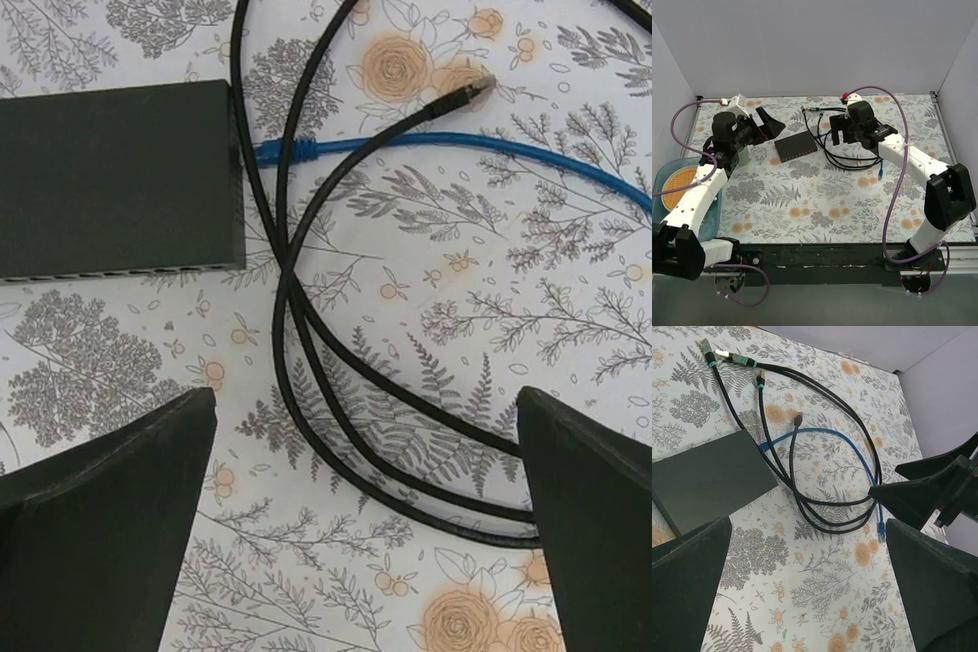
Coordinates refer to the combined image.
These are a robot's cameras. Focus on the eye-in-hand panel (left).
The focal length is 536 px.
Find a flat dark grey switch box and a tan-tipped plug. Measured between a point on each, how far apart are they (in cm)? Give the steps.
Flat dark grey switch box: at (92, 177), depth: about 28.4 cm
Tan-tipped plug: at (471, 92), depth: about 28.4 cm
Difference across the image: about 20.8 cm
Depth difference = 28.4 - 28.4 = 0.0 cm
Total distance = sqrt(difference across the image^2 + depth difference^2) = sqrt(20.8^2 + 0.0^2) = 20.8 cm
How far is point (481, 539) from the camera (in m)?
0.283
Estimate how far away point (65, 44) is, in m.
0.315
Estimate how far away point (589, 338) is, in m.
0.290
